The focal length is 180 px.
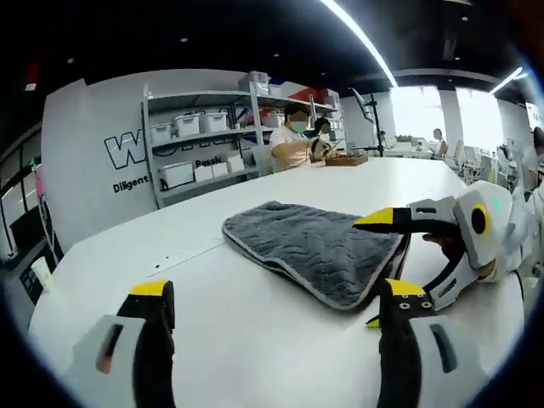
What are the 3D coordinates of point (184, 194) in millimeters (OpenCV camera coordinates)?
(-1314, -142, 2358)

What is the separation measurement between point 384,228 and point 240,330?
0.19 metres

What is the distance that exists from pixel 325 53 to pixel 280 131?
2.74m

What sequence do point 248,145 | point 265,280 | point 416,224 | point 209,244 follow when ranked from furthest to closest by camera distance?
point 248,145 → point 209,244 → point 265,280 → point 416,224

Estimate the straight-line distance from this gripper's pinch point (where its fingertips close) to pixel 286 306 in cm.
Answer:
9.1

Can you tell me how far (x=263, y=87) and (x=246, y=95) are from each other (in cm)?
43.0

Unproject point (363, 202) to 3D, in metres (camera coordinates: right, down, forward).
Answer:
(0.245, -0.004, 0.458)

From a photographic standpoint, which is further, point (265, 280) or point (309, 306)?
point (265, 280)

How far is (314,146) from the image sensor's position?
1.45m

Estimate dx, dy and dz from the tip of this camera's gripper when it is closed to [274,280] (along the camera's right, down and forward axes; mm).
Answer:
(2, 55, 109)

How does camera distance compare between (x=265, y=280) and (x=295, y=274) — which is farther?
(x=265, y=280)

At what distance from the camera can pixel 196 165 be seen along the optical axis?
2.48m

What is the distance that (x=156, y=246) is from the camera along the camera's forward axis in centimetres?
37.3

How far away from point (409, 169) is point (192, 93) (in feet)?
7.52

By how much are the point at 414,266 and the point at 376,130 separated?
82.98 inches

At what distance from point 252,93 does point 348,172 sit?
2068mm

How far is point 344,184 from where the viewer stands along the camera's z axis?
681 mm

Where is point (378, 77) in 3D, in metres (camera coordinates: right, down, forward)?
(2.909, -3.551, 3.490)

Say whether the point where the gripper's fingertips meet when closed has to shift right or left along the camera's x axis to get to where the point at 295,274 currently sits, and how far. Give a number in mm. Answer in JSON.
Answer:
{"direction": "right", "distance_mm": 25}

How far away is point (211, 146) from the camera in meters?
2.60

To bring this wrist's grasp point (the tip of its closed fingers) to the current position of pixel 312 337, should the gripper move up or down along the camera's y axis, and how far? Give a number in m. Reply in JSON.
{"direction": "down", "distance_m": 0.079}

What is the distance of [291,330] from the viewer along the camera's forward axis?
0.15 meters

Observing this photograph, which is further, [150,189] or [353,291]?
[150,189]

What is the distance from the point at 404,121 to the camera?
4.15m

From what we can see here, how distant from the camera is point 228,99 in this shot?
2.29m

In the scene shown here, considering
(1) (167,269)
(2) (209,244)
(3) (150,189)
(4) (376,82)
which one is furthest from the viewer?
(4) (376,82)

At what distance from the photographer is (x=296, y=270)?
197 mm
